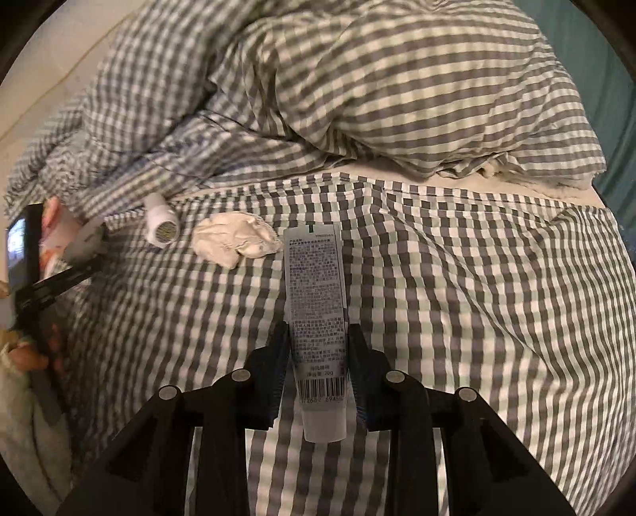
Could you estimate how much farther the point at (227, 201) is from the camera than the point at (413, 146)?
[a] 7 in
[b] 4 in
b
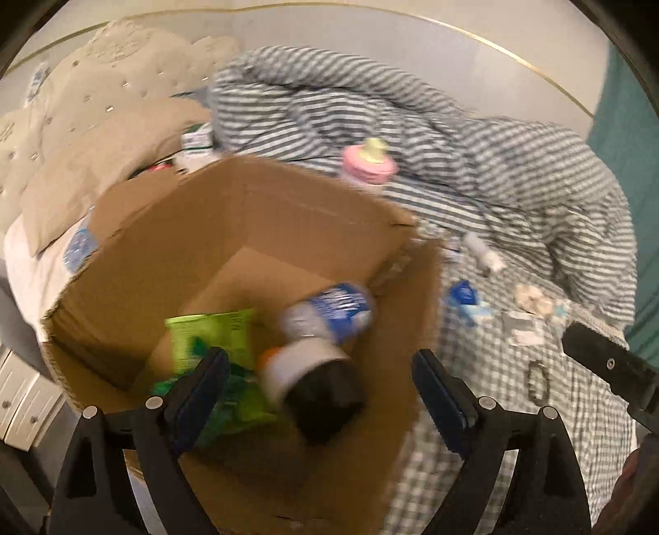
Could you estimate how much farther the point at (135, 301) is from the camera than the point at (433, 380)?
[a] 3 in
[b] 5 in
b
